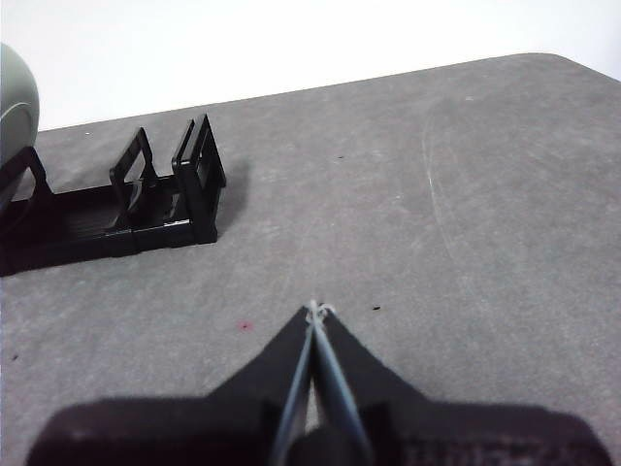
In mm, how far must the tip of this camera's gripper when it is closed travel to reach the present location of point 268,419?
72

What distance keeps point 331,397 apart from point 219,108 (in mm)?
672

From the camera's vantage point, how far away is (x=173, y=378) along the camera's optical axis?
0.266m

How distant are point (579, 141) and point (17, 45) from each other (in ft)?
2.551

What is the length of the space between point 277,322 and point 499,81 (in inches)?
20.58

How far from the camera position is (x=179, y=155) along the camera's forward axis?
36.5 centimetres

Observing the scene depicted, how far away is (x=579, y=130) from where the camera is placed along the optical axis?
0.465 metres

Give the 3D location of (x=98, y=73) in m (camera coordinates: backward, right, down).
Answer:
(-0.697, -0.348, -0.251)

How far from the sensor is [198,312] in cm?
31.2

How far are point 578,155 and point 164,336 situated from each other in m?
0.402

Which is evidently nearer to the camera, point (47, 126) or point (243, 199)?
point (243, 199)

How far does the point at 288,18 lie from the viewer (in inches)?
26.64

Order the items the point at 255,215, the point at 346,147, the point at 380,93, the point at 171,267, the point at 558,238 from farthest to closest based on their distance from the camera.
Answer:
the point at 380,93 → the point at 346,147 → the point at 255,215 → the point at 171,267 → the point at 558,238

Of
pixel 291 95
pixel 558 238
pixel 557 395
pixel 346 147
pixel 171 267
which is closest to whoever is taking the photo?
pixel 557 395

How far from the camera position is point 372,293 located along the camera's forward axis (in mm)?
304

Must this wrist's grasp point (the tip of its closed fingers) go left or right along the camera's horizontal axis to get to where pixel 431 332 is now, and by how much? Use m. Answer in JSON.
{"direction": "right", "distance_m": 0.069}

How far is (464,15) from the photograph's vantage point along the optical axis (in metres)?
0.681

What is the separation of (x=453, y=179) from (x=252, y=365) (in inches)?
14.44

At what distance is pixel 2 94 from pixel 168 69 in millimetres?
389

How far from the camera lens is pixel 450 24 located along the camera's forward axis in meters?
0.689

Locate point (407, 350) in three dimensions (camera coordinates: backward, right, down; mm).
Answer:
(-260, 53, 71)

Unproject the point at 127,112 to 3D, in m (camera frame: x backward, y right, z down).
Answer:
(-0.733, -0.318, -0.199)

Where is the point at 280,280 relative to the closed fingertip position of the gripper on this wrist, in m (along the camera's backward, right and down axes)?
(-0.196, -0.028, 0.011)

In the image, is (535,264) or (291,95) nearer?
(535,264)

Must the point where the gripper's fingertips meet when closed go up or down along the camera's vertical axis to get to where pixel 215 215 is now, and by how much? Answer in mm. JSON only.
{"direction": "up", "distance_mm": 41}

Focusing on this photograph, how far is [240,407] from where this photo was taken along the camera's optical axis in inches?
2.21

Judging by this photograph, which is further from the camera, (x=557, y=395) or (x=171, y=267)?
(x=171, y=267)
